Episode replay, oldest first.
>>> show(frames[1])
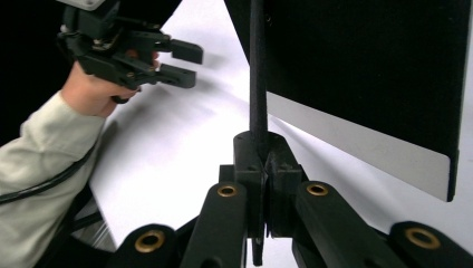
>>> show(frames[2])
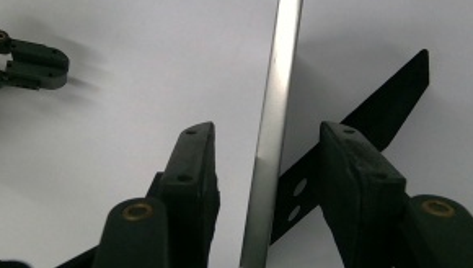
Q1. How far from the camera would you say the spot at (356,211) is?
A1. Roughly 7.4 cm.

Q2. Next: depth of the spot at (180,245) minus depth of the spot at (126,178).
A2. Roughly -20.1 cm.

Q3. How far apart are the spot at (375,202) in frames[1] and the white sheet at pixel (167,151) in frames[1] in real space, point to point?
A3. Roughly 23.3 cm.

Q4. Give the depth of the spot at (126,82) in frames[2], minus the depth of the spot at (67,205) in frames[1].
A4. -6.2 cm.

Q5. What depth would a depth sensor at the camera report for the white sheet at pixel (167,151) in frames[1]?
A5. Roughly 30.9 cm.

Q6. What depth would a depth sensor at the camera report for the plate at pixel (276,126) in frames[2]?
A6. Roughly 8.6 cm.

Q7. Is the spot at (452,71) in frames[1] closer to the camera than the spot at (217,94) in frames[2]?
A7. Yes.

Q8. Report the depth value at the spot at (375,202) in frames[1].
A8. Roughly 16.9 cm.

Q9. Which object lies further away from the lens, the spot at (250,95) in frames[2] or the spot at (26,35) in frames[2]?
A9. The spot at (26,35) in frames[2].

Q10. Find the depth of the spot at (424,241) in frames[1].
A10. Roughly 5.7 cm.

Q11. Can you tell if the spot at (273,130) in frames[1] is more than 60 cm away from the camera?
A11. No.

